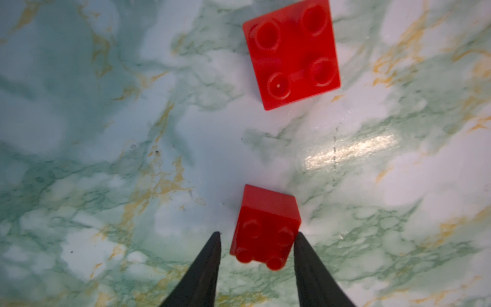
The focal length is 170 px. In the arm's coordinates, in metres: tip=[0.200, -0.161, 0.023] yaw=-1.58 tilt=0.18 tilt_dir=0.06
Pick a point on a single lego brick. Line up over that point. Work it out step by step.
Single lego brick: pixel (265, 228)
Going straight down, the gripper lands at: (253, 241)
Gap right in the picture ≈ 0.006 m
Gap up in the picture ≈ 0.011 m
Picture right, in the arm's axes = (cos(yaw), sin(yaw)) = (cos(-1.58), sin(-1.58)) = (-0.009, -1.000)
Picture up, in the arm's axes = (-sin(yaw), cos(yaw)) = (1.000, -0.009)
Move = gap right × picture right + gap up × picture up = 0.006 × (-0.009, -1.000) + 0.011 × (1.000, -0.009) = (0.011, -0.006) m
Goal = tip + move = (0.200, -0.161) + (0.011, -0.006) = (0.211, -0.167) m
Distance to move = √(0.011² + (-0.006)²) = 0.013 m
Lined up before the move (within 0.02 m)? 0.013 < 0.02, so yes
